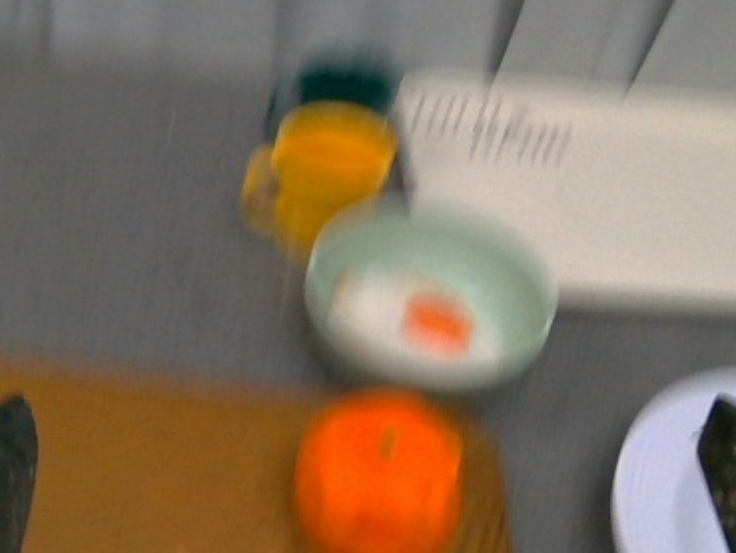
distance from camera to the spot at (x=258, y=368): 45.3 cm
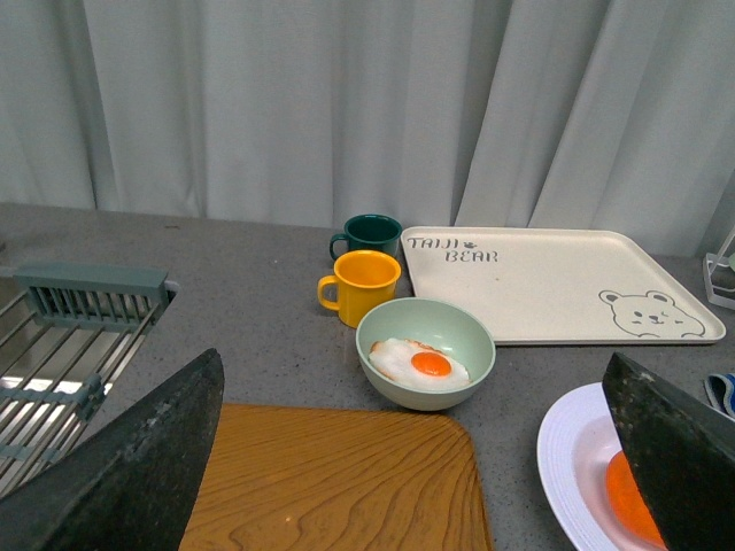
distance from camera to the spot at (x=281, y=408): 42.9 cm
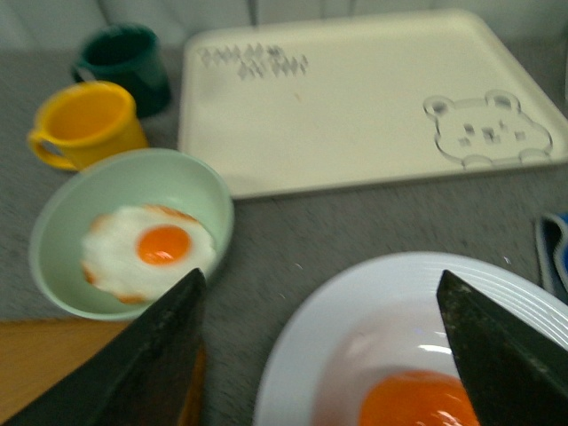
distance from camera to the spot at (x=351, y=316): 23.2 cm
